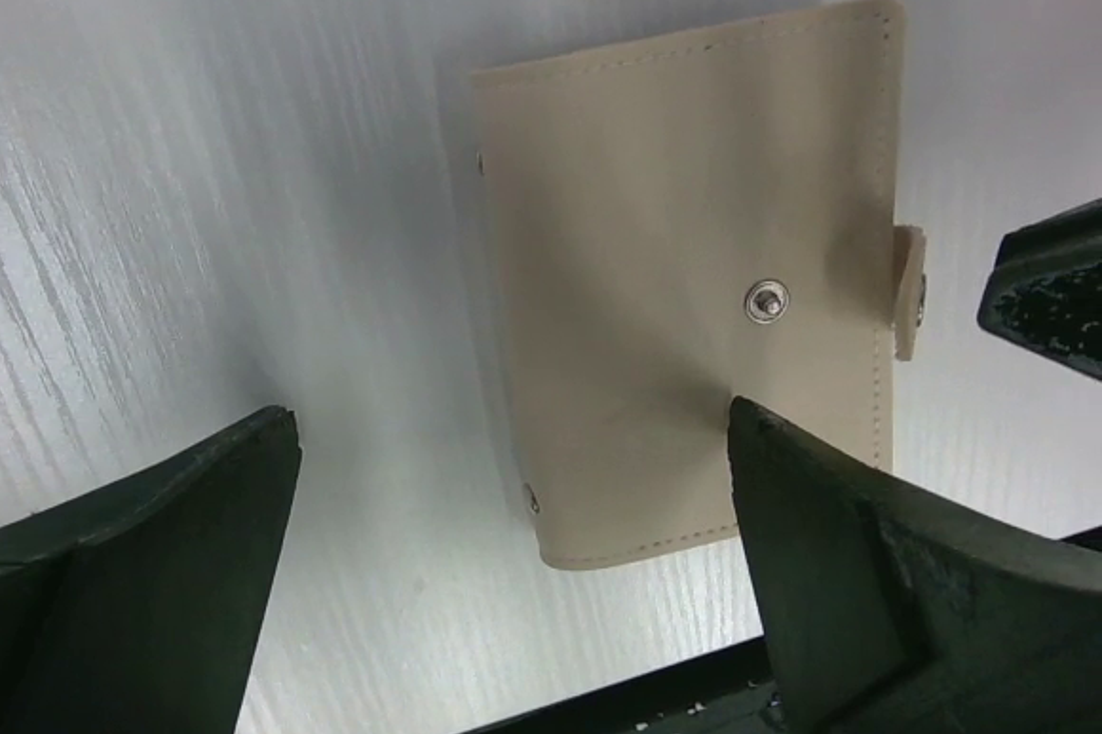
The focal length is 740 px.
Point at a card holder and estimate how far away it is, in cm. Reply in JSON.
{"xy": [683, 269], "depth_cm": 14.2}
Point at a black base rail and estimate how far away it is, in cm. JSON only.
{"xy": [646, 725], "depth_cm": 19.9}
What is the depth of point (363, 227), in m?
0.143
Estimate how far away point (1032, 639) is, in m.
0.060
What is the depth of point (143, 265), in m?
0.136
